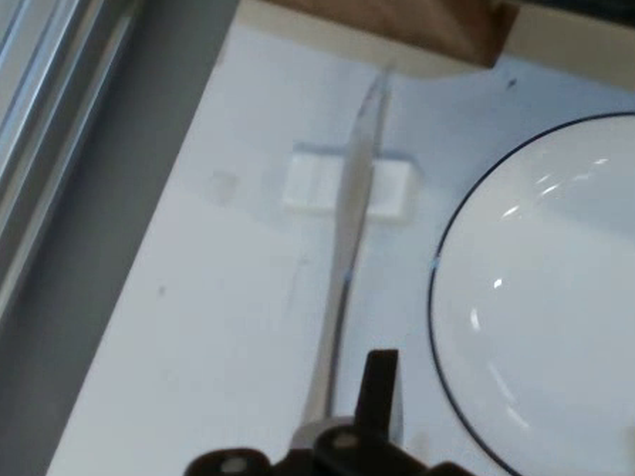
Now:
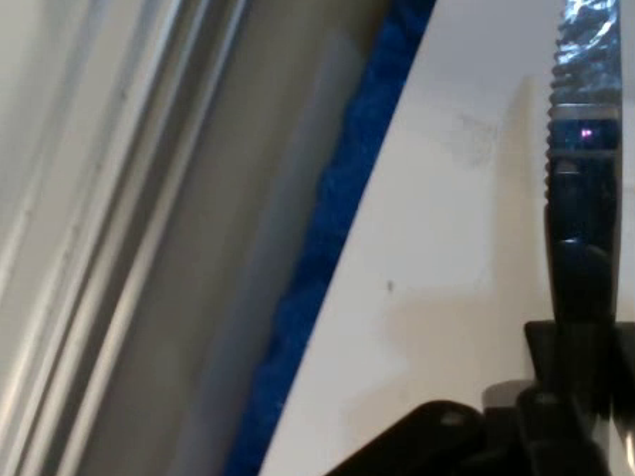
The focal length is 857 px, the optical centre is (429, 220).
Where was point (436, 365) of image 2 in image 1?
[190, 347]
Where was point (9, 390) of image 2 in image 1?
out of view
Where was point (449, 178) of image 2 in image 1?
[205, 214]
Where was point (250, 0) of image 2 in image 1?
[99, 106]
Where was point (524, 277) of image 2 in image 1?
[250, 280]
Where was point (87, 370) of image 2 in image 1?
out of view
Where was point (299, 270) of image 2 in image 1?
hidden
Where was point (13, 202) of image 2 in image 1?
out of view
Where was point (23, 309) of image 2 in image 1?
out of view
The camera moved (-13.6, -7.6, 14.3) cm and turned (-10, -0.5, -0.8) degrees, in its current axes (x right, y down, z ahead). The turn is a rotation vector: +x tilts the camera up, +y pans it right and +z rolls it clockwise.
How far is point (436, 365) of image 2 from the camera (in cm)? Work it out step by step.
Match in image 1: (190, 347)
Lens distortion: small
With the camera's turn undone = (190, 347) rotated by (10, 0.5, 0.8) degrees = (200, 193)
Disparity in x = 200 − 436 = -236 px
Pixels from centre = 200 − 429 = -229 px
Depth = (focal length × move right − pixels from centre × move ahead) / disparity = (857 × (-13.6) − (-229) × 14.3) / (-236) = (-11655.2 − (-3274.7)) / (-236) = -8380.5 / (-236) = 35.5 cm
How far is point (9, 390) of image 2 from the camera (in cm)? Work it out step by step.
Match in image 1: out of view, so can't triangulate
Depth by eye ≈ 43.1 cm
